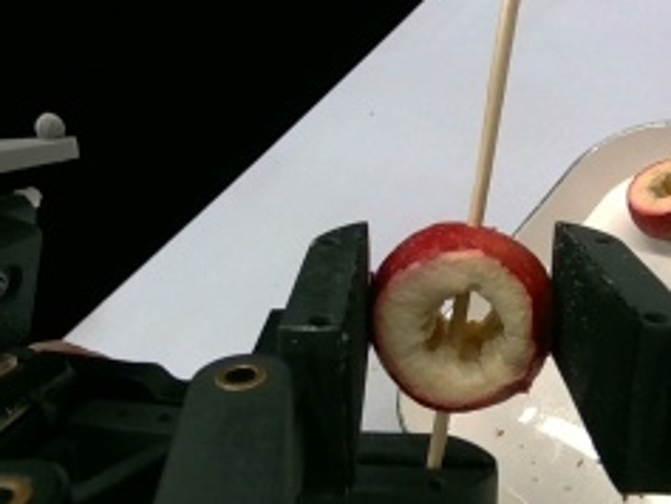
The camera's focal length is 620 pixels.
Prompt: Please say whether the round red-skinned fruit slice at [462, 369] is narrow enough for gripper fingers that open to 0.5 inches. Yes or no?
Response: no

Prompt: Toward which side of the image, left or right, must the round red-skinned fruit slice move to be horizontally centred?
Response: left

